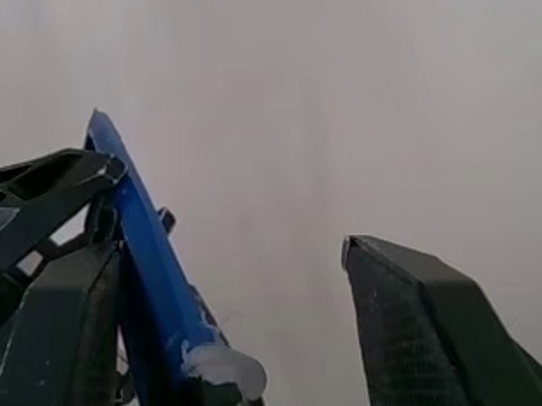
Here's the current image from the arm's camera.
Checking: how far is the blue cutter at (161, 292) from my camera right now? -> 0.098 meters
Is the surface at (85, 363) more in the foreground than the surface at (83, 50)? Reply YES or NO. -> YES
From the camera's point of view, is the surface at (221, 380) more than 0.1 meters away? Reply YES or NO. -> NO
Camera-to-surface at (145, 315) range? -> 0.098 meters
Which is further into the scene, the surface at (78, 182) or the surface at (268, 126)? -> the surface at (268, 126)
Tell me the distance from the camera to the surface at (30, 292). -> 0.076 meters
